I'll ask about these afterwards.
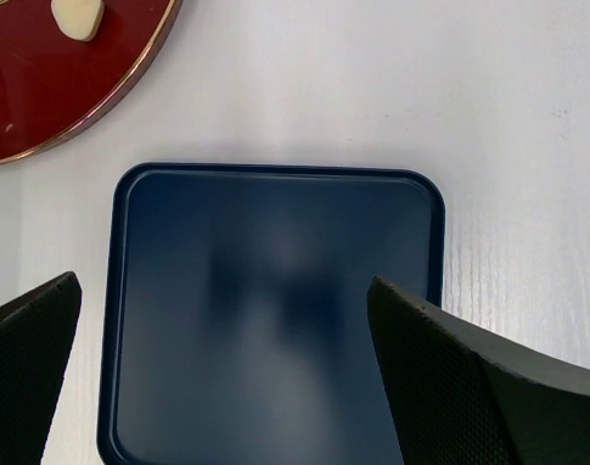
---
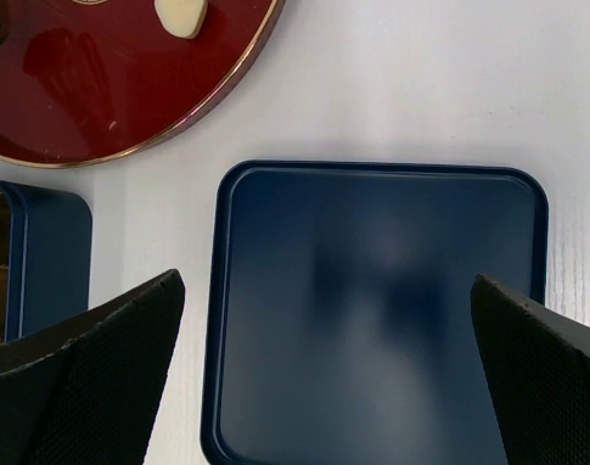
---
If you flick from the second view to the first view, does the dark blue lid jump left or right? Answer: left
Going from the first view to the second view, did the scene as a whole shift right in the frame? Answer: yes
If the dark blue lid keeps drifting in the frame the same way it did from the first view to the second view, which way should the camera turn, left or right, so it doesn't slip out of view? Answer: right
